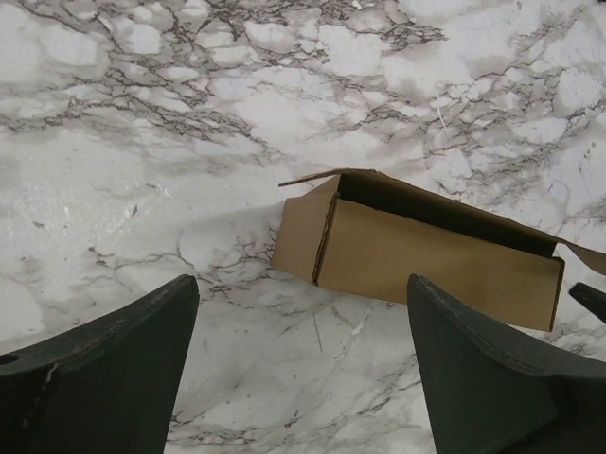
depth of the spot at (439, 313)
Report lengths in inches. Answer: 4.2 in.
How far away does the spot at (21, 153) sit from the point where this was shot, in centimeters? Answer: 25.7 cm.
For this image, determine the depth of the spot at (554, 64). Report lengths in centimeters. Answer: 41.0 cm.
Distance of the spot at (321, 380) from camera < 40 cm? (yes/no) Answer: Yes.
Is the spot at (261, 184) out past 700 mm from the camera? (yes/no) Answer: No.
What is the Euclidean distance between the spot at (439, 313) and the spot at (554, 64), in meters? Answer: 0.421 m.
